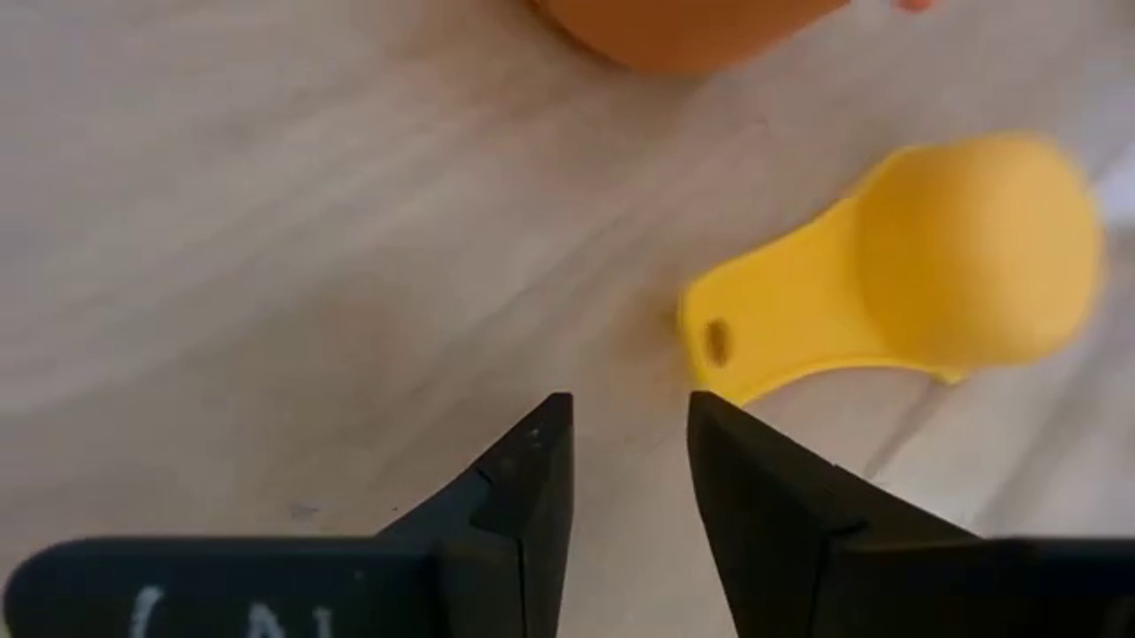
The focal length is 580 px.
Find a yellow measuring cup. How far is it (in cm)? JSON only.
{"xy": [935, 280], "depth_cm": 13.6}
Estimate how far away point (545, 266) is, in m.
0.12
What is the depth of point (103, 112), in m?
0.09
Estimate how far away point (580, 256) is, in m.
0.12
